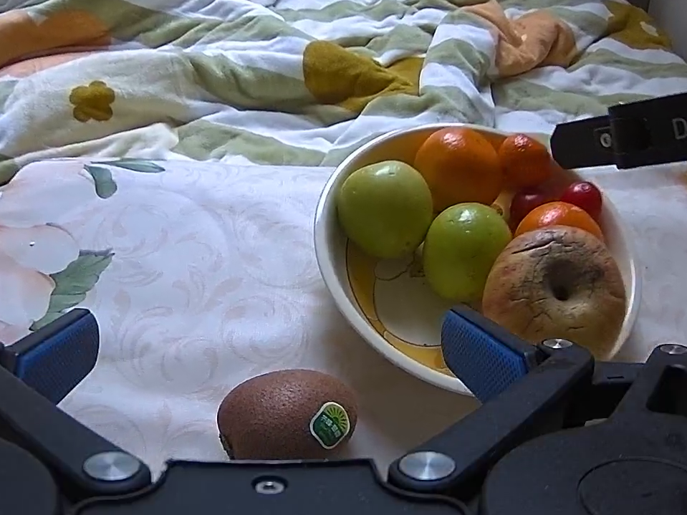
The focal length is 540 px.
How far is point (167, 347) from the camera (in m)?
0.278
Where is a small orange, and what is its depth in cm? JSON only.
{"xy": [458, 160], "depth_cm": 30.3}
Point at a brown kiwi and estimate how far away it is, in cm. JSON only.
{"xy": [287, 412], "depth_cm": 21.1}
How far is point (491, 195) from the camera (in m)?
0.306
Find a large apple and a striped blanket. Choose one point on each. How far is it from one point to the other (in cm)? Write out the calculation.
Large apple: at (466, 238), depth ≈ 25.9 cm
Striped blanket: at (247, 41), depth ≈ 78.5 cm
Gap across the image ≈ 28.5 cm
Depth gap = 78.5 − 25.9 = 52.6 cm
Distance = √(gap across the image² + depth gap²) = √(28.5² + 52.6²) = 59.8 cm
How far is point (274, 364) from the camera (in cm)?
27.0
